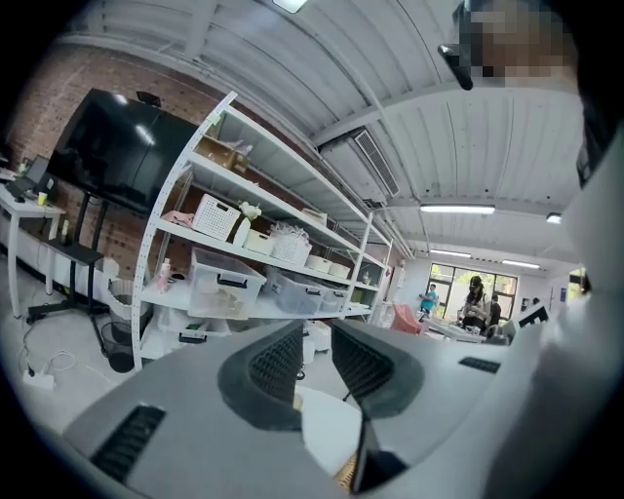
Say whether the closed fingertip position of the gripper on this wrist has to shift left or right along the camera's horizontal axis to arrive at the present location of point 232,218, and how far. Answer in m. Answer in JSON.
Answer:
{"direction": "left", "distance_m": 0.537}

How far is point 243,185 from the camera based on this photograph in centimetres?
85.1

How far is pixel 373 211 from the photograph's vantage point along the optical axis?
293.3 cm

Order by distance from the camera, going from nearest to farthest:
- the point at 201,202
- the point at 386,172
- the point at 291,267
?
the point at 201,202
the point at 291,267
the point at 386,172

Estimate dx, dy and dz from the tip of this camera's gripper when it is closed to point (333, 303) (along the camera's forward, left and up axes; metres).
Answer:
(1.517, -0.214, -0.576)

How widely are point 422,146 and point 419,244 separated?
4336mm

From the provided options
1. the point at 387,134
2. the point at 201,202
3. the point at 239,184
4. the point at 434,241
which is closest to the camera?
the point at 201,202

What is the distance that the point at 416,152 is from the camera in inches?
62.42

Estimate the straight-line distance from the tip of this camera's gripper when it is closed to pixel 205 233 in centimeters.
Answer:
94.6

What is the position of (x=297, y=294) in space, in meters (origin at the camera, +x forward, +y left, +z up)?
(1.191, 0.141, -0.382)

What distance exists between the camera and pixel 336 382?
118.9cm

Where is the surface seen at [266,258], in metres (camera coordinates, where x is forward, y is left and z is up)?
(1.030, 0.347, -0.069)

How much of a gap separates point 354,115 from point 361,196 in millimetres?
1491

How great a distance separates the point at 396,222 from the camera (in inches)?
156.93

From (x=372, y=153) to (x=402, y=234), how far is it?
12.120 ft

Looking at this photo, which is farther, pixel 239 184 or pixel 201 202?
pixel 239 184

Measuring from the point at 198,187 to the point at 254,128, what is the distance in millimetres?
779

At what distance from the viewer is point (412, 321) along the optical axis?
2.342m

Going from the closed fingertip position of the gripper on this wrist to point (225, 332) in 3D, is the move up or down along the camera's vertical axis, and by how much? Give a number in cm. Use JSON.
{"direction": "down", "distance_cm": 49.2}

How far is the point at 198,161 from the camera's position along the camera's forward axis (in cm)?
63.5

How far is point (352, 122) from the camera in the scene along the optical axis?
1345 millimetres

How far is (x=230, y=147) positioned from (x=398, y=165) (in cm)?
233.8

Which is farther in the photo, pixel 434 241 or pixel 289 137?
pixel 434 241

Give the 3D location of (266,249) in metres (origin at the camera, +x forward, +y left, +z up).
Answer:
(1.110, 0.374, 0.002)

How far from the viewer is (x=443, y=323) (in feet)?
4.987

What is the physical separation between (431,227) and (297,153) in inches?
153.09

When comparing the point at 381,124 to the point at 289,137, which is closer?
the point at 381,124
